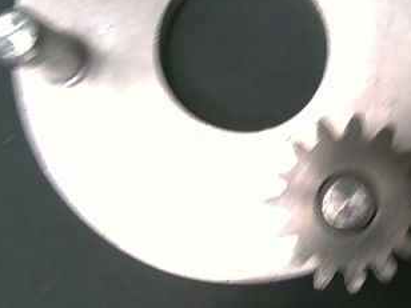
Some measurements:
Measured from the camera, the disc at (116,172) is 15.7 cm away.
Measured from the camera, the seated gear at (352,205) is 12.0 cm away.
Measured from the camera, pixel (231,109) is 15.9 cm away.
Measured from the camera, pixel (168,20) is 16.3 cm away.
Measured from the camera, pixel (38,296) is 16.5 cm away.
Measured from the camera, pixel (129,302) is 15.9 cm away.
